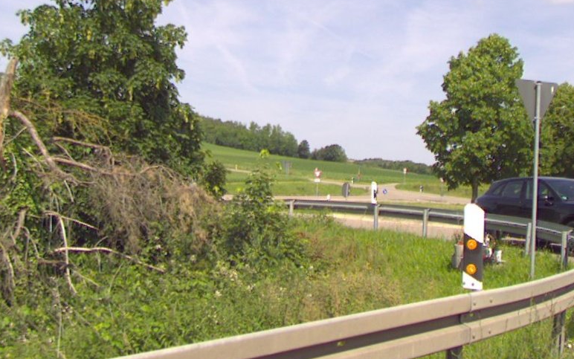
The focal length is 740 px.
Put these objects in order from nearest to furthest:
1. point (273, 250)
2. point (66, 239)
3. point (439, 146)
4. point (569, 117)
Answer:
point (273, 250)
point (66, 239)
point (439, 146)
point (569, 117)

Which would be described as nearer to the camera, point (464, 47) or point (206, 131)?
point (206, 131)

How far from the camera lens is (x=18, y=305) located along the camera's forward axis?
10476 millimetres

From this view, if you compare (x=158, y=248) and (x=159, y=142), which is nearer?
(x=158, y=248)

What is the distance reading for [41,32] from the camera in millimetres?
16518

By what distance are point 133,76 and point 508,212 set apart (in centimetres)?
870

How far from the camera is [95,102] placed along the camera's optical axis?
52.2ft

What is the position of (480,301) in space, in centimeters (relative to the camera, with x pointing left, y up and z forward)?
(-257, -157, 1007)

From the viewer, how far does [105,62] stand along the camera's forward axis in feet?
56.0

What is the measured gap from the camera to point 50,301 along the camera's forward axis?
448 inches

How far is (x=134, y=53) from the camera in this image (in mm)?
16577

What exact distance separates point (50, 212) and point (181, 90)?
4.35 metres

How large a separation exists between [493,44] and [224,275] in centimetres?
5036

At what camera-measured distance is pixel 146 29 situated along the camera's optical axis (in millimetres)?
17316

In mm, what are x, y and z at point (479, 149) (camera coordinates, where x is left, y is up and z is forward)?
(-13722, 2127, 54151)

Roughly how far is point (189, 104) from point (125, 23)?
2.35 metres

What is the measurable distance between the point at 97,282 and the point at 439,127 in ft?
150

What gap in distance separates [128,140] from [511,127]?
4585 cm

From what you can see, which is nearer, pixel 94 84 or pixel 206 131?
pixel 94 84

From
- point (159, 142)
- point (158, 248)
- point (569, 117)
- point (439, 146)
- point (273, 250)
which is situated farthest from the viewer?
point (569, 117)

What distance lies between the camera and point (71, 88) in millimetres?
16476

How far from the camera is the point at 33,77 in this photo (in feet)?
53.2

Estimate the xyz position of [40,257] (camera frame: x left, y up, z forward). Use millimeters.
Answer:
(4407, -1334, 12920)
